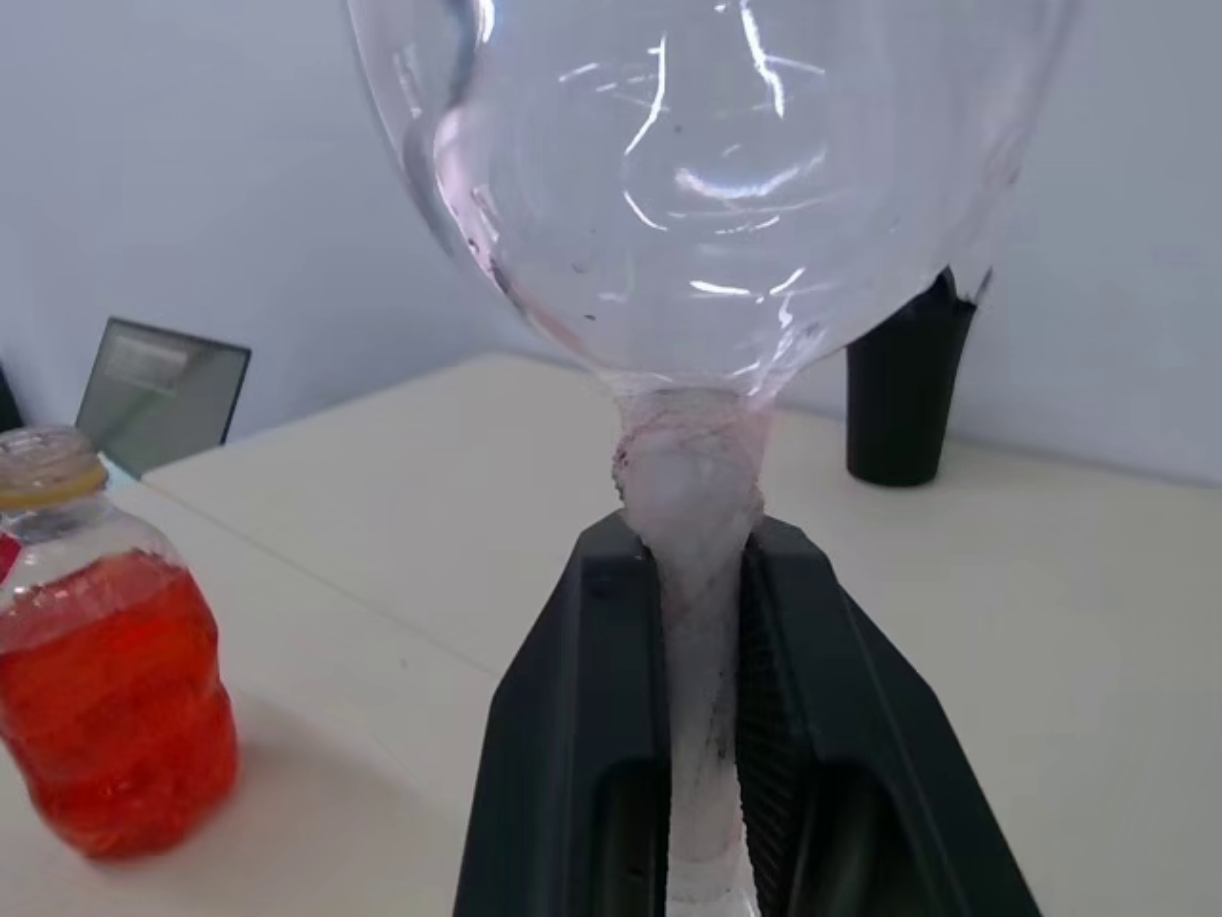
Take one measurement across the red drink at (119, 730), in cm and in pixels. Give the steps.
True size: about 13.0 cm
Endpoints: (119, 509), (119, 858)
Size in the image = 858 - 509 = 349 px
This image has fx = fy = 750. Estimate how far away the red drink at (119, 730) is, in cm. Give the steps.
Distance from the camera = focal length * true size / size in the image = 750 * 13.0 / 349 = 27.9 cm
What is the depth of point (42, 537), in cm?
24.8
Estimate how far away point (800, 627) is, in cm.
6.9
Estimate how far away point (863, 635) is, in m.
0.07
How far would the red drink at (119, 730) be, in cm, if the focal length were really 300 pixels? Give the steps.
Distance from the camera = focal length * true size / size in the image = 300 * 13.0 / 349 = 11.2 cm
